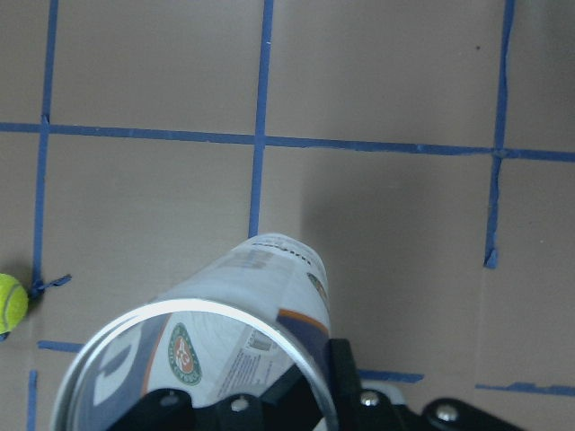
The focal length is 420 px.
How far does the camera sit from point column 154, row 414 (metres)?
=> 0.109
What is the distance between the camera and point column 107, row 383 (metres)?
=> 0.176
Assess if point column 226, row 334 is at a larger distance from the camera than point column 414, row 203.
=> no
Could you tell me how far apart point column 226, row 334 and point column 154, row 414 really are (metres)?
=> 0.119
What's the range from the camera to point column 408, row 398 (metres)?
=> 0.431
